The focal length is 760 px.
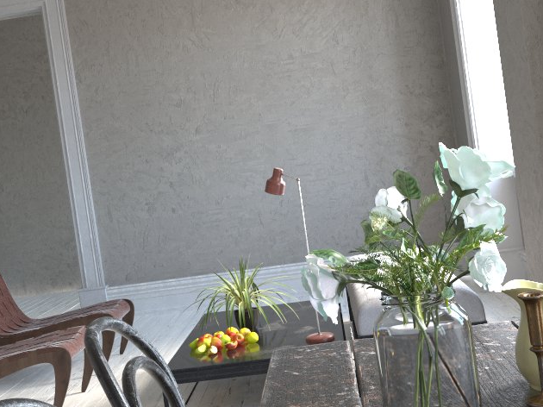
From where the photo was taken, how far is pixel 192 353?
3.71m

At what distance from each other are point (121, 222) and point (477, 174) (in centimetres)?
580

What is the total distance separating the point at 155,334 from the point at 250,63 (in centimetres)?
240

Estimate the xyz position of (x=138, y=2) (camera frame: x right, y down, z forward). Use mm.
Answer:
(-1143, -1726, 6498)

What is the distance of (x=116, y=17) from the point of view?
21.4 ft

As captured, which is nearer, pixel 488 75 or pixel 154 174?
pixel 488 75

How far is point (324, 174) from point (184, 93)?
1382 mm

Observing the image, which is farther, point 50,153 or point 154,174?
point 50,153

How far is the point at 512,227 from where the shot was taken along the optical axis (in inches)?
219

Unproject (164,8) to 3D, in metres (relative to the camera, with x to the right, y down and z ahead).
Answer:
(-0.92, -1.67, 6.49)

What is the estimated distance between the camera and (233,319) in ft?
14.5

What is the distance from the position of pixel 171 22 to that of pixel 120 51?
0.51 metres

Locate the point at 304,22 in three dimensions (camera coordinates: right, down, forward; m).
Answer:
(0.28, -1.53, 6.42)

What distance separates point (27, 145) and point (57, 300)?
76.7 inches

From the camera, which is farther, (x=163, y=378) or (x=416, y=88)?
(x=416, y=88)

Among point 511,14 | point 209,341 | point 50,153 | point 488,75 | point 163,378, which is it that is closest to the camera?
point 163,378

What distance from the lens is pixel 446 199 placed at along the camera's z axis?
21.1ft

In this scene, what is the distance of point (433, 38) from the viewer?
637 cm

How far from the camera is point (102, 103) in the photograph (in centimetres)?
657

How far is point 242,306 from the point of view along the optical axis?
13.0ft

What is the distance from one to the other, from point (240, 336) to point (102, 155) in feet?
10.9

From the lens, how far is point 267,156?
651 centimetres

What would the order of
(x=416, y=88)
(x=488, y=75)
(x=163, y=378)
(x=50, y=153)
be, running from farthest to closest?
(x=50, y=153), (x=416, y=88), (x=488, y=75), (x=163, y=378)
